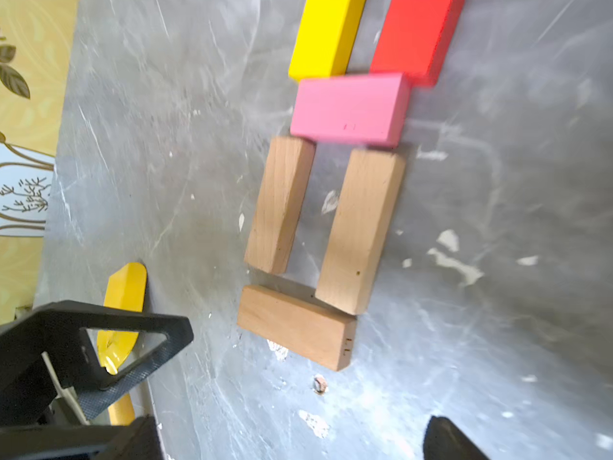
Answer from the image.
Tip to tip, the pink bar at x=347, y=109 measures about 6 cm.
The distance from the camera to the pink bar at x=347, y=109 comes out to 17 cm.
